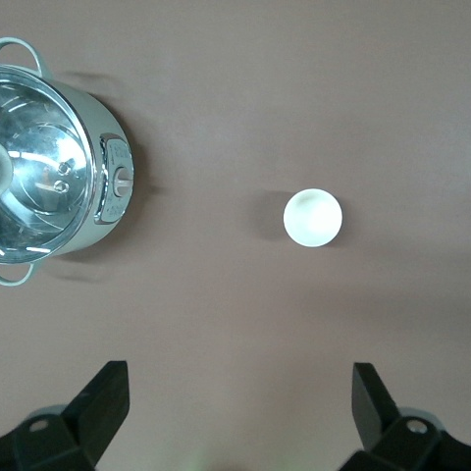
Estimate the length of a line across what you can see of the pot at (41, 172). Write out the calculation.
Real size ≈ 26.3 cm
Opposite edges: (40, 54), (40, 265)
Size in pixels = 265 − 54 = 211 px
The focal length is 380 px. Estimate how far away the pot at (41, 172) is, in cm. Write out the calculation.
Depth = focal length × real size / size in pixels = 380 × 26.3 / 211 = 47.4 cm
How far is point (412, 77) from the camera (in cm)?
54.5
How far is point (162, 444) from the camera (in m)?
0.66
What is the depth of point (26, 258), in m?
0.49
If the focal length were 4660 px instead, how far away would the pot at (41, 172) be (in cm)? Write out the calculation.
Depth = focal length × real size / size in pixels = 4660 × 26.3 / 211 = 580.8 cm
